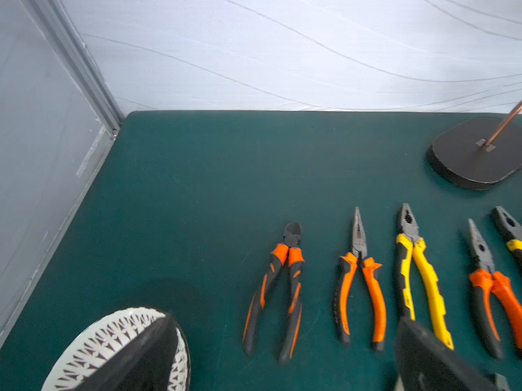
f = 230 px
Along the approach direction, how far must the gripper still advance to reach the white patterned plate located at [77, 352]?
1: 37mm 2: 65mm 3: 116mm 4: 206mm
2
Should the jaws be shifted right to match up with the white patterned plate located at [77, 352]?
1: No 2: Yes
1
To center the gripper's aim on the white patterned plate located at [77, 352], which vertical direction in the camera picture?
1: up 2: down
2
